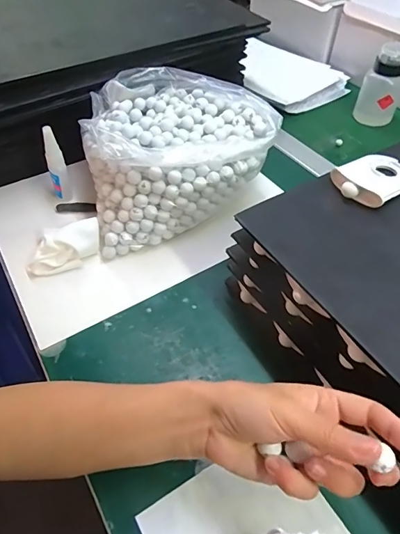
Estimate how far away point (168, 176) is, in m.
0.477
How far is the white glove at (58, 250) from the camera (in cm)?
49.0
